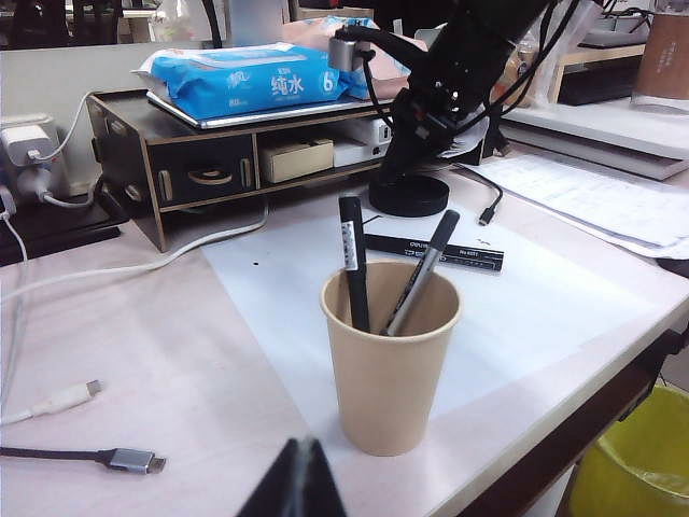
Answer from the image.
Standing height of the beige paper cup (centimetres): 10
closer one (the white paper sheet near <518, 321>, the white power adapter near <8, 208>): white paper sheet
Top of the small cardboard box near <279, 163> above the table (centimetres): 7
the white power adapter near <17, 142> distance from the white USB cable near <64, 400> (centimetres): 33
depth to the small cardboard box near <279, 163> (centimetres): 52
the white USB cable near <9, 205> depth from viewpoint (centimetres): 53
